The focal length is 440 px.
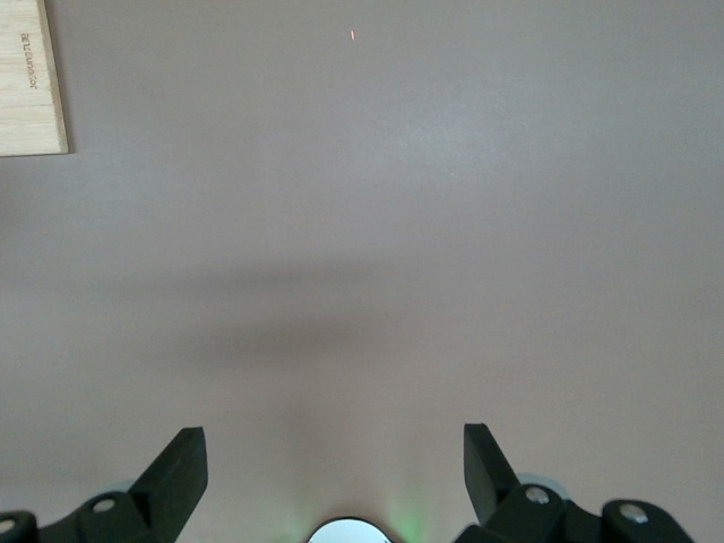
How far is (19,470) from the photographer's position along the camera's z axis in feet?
2.39

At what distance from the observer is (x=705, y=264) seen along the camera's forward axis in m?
0.62

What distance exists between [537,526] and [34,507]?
37.34 inches

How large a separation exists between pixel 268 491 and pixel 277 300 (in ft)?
1.07

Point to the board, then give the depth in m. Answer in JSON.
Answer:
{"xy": [28, 80], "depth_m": 0.597}

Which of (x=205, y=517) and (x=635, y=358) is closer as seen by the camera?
(x=635, y=358)

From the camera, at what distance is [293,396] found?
0.68 metres

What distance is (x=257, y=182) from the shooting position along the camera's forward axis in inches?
24.54

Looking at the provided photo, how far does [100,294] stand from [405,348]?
473 mm

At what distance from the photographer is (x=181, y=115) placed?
2.001 feet

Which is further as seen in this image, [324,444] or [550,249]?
[324,444]

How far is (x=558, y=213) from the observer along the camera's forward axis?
2.019ft

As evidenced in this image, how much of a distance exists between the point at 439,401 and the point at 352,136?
1.363 feet

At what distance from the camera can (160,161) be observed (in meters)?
0.62

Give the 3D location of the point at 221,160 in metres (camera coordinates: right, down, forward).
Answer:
(-0.204, -0.161, 0.619)

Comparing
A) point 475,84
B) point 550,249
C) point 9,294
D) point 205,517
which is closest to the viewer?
point 475,84

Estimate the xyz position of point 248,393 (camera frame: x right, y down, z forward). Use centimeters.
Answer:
(-18.3, 18.8, 68.6)

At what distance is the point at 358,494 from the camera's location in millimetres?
713
